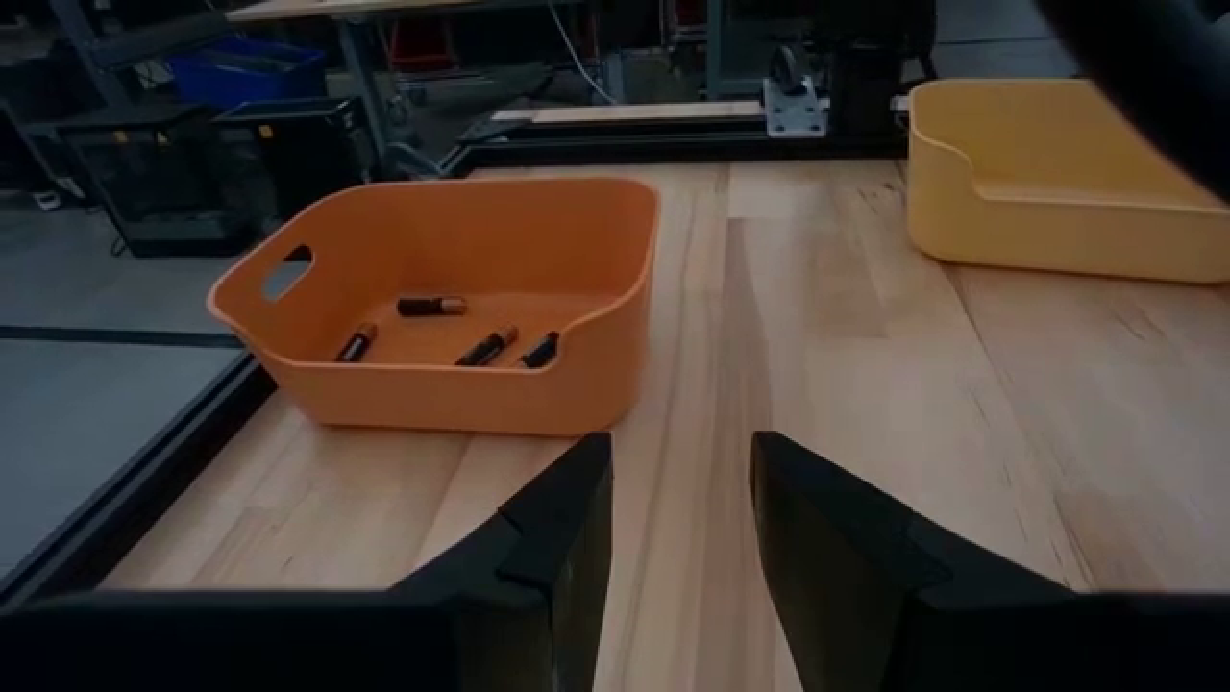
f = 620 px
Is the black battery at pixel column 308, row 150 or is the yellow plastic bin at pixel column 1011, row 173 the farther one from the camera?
the black battery
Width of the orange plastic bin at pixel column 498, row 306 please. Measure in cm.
20.2 cm
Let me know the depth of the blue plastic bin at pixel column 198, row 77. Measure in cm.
284.1 cm
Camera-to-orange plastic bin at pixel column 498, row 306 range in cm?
39.4 cm
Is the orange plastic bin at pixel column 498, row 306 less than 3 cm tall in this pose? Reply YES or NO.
NO
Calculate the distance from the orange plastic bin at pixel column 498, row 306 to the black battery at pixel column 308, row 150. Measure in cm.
211.8 cm
